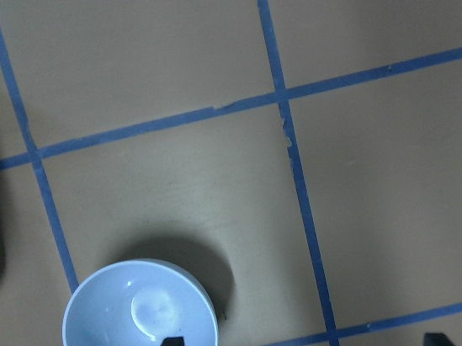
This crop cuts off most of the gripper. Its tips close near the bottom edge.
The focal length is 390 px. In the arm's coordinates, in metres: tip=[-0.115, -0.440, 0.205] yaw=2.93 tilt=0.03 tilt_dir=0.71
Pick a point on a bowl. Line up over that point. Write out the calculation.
Bowl: at (135, 303)
Going straight down, the gripper lands at: (288, 234)
Offset right in the picture ≈ -0.151 m
Offset up in the picture ≈ -0.068 m
Picture right, in the arm's axes = (cos(yaw), sin(yaw)) = (cos(2.93), sin(2.93)) = (-0.978, 0.210)
Picture up, in the arm's axes = (-sin(yaw), cos(yaw)) = (-0.210, -0.978)
Move = offset right * picture right + offset up * picture up = -0.151 * (-0.978, 0.210) + (-0.068) * (-0.210, -0.978) = (0.162, 0.035) m
New position = tip + move = (-0.115, -0.440) + (0.162, 0.035) = (0.047, -0.405) m
Length of the move = sqrt(0.162^2 + 0.035^2) = 0.166 m
Lined up already (within 0.02 m)? 0.166 >= 0.02, so no
